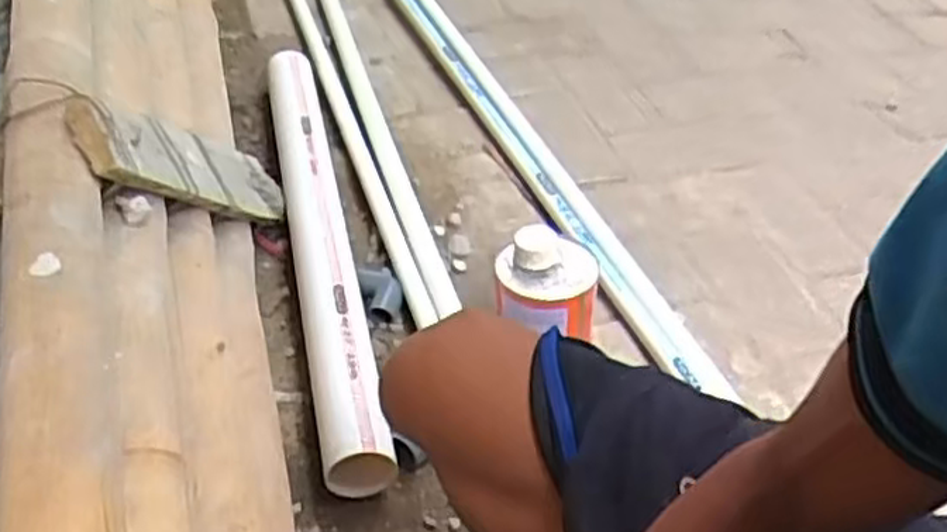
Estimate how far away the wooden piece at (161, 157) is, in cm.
85.5
